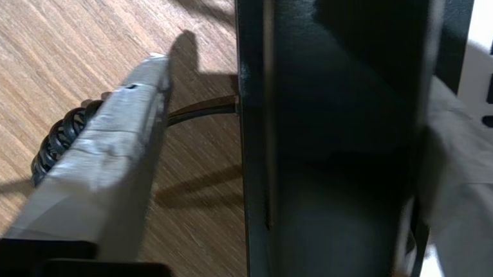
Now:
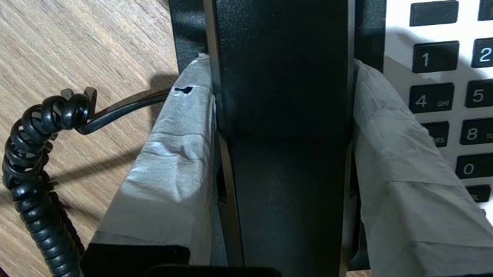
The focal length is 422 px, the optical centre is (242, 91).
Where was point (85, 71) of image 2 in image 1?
[122, 73]
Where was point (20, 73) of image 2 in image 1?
[53, 70]
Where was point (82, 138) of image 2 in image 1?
hidden
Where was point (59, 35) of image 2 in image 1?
[98, 34]
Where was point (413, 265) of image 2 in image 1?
on the gripper
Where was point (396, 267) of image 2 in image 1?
on the gripper
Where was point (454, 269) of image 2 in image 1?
on the gripper
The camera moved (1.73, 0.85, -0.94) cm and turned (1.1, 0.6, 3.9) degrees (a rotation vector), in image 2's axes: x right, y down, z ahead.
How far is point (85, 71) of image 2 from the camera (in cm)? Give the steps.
Match in image 1: (122, 73)
Lens distortion: small
Without the rotation = (122, 73) rotated by (-1.1, -0.6, -3.9) degrees = (117, 89)
Parallax in x = 117 - 85 = 32 px
Pixels from centre = 117 - 242 = -125 px
Depth = (focal length * move right - pixels from centre * move ahead) / parallax = (422 * 1.73 - (-125) * (-0.94)) / 32 = (730.06 - 117.5) / 32 = 612.56 / 32 = 19.1 cm
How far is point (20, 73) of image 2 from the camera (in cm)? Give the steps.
Match in image 1: (53, 70)
Lens distortion: small
Without the rotation = (53, 70) rotated by (-1.1, -0.6, -3.9) degrees = (47, 91)
Parallax in x = 47 - 20 = 27 px
Pixels from centre = 47 - 242 = -195 px
Depth = (focal length * move right - pixels from centre * move ahead) / parallax = (422 * 1.73 - (-195) * (-0.94)) / 27 = (730.06 - 183.3) / 27 = 546.76 / 27 = 20.3 cm
